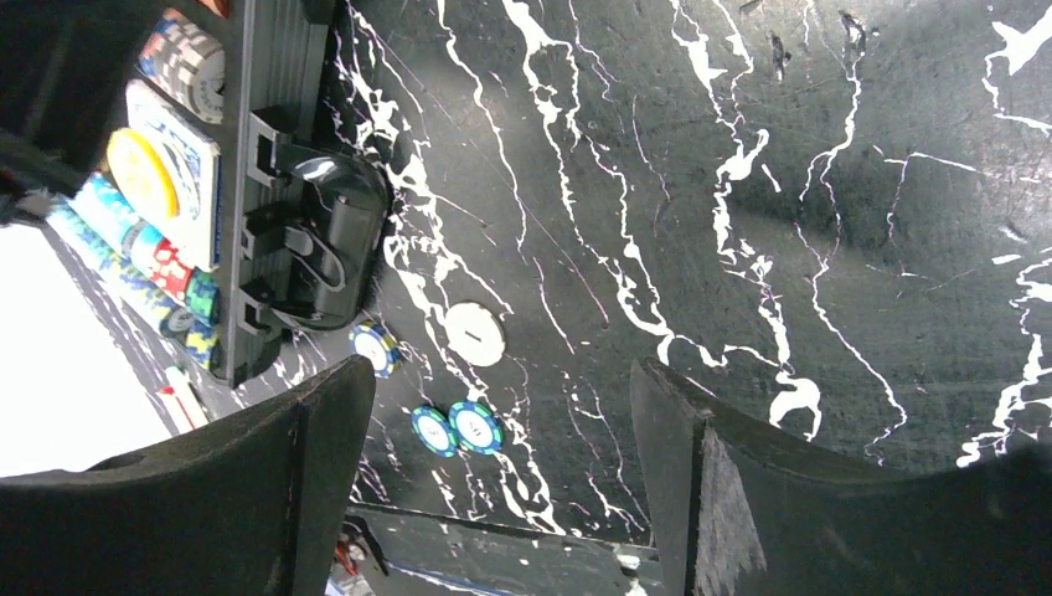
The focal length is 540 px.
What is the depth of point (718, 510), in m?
0.08
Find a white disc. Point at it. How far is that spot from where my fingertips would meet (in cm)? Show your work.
Where the fingertips would meet: at (498, 367), depth ≈ 14.9 cm
White disc: at (473, 329), depth ≈ 30.5 cm
Ahead = object depth - fingertip depth = 30.5 - 14.9 = 15.6 cm
Right of the fingertips ≈ -2.2 cm
Down from the fingertips ≈ -0.3 cm
Straight-line distance = √(ahead² + right² + down²) = √(15.6² + (-2.2)² + (-0.3)²) = 15.8 cm
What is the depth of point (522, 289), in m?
0.28
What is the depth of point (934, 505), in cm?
4.3
